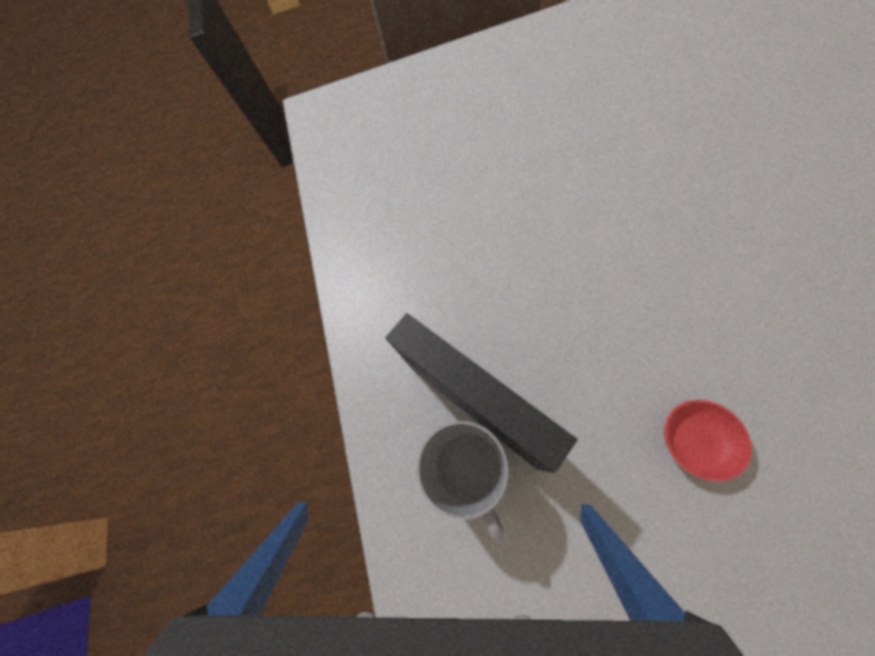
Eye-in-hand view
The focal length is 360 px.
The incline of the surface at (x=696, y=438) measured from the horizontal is 0°.
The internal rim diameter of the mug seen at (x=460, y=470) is 7.8 centimeters.
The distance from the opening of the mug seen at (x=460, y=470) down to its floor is 10.4 centimeters.
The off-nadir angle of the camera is 22°.
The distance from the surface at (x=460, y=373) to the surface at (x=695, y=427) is 28.2 centimeters.
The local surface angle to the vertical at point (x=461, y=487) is 90°.
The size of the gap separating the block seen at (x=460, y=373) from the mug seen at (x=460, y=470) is 0.6 centimeters.
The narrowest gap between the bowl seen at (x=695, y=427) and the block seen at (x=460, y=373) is 11.1 centimeters.
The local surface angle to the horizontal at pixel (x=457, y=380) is 0°.
